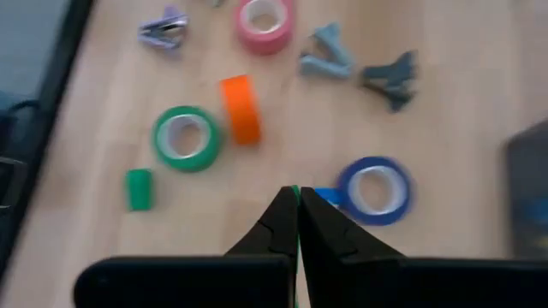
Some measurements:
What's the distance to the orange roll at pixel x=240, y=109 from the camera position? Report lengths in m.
0.225 m
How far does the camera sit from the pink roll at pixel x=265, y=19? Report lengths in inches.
11.4 in
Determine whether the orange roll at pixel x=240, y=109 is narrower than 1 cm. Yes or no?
no
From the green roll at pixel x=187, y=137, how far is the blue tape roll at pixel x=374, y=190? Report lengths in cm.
19.0 cm
